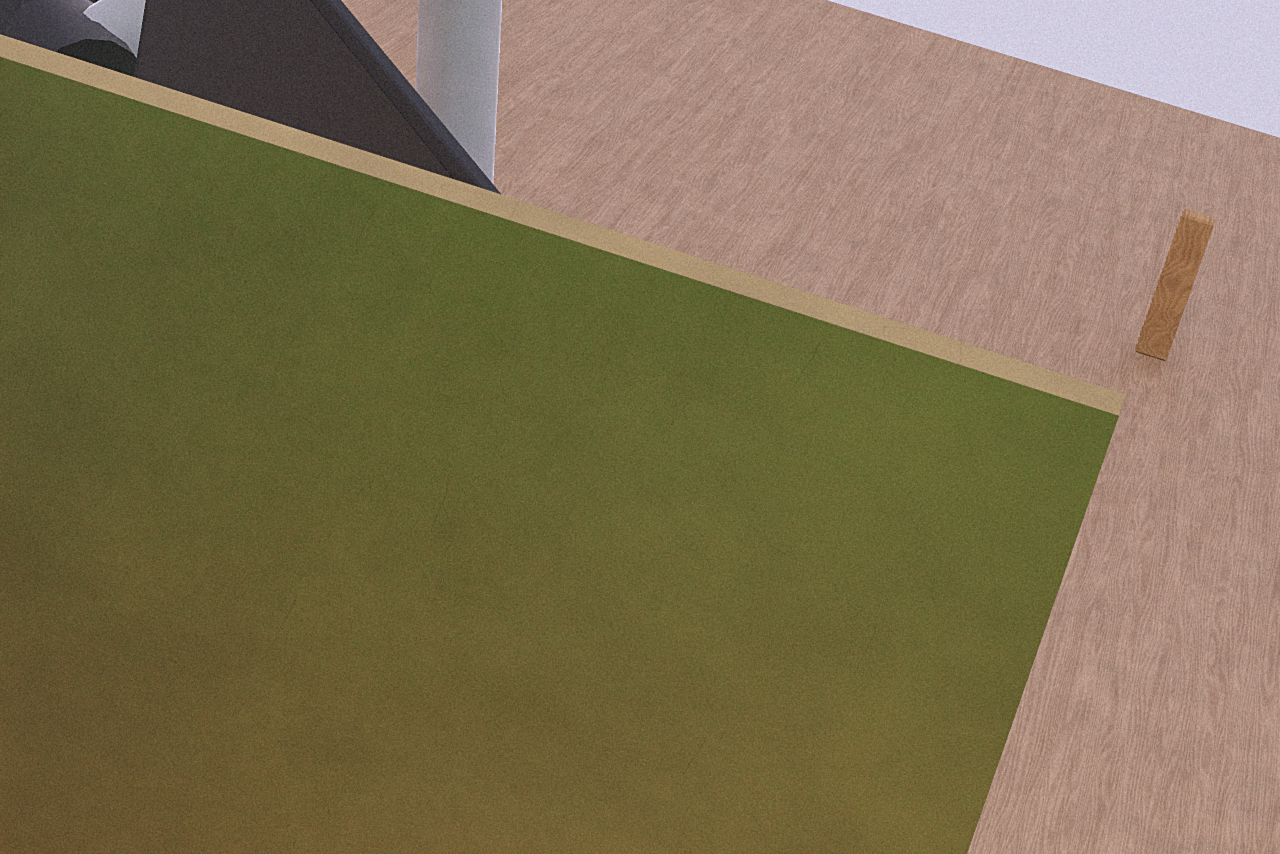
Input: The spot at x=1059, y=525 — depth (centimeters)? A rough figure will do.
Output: 88 cm
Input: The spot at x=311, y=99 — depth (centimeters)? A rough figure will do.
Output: 128 cm
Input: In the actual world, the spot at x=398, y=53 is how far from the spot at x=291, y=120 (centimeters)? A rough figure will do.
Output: 384 cm
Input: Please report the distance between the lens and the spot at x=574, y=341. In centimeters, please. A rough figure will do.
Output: 90 cm
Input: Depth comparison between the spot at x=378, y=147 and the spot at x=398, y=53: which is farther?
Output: the spot at x=398, y=53
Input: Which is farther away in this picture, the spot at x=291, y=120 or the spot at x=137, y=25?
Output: the spot at x=137, y=25
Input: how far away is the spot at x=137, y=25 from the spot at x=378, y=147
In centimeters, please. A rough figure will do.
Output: 59 cm
